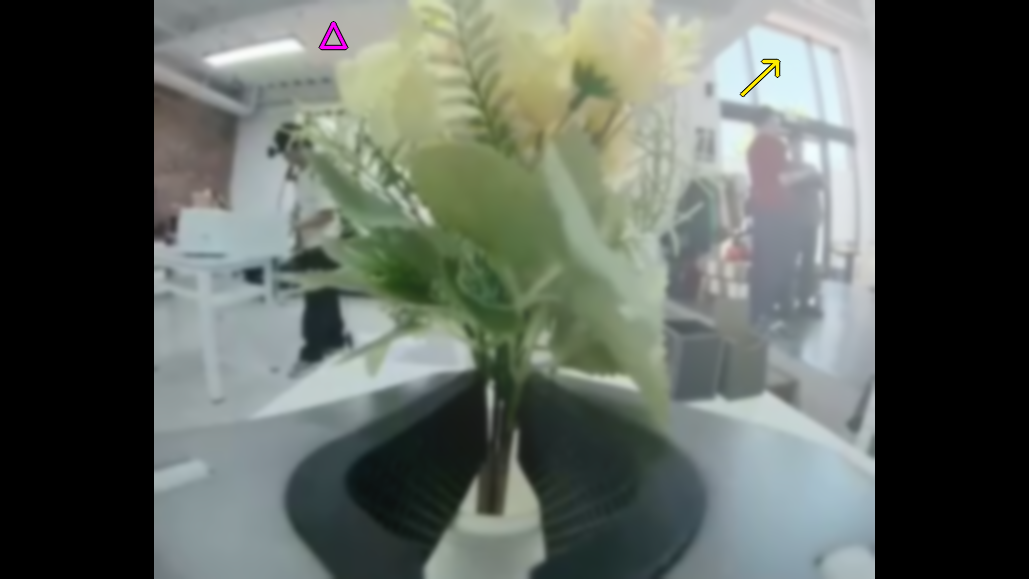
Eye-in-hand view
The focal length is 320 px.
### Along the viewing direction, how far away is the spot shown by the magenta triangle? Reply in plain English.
From the lens, the spot shown by the magenta triangle is about 2.18 m away.

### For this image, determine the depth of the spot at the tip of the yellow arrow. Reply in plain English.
As far as I can tell, the spot at the tip of the yellow arrow is 3.38 m from the camera.

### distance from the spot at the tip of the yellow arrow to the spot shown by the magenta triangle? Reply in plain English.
Measured in 3D, the distance from the spot at the tip of the yellow arrow to the spot shown by the magenta triangle is 6.33 m.

